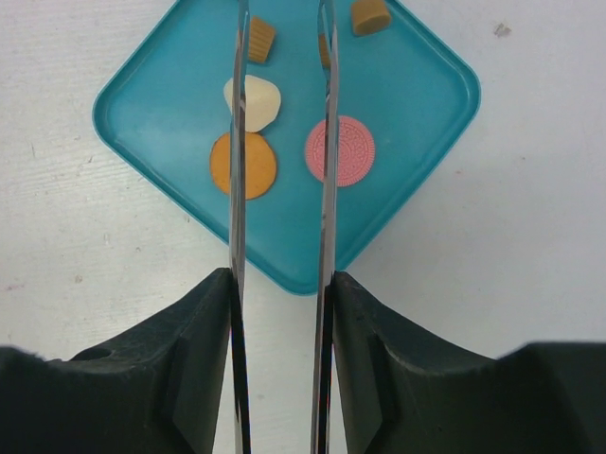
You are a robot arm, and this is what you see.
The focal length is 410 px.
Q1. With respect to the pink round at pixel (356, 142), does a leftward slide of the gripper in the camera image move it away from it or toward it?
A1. Away from it

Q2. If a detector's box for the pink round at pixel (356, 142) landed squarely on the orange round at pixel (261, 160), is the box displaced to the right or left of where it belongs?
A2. Left

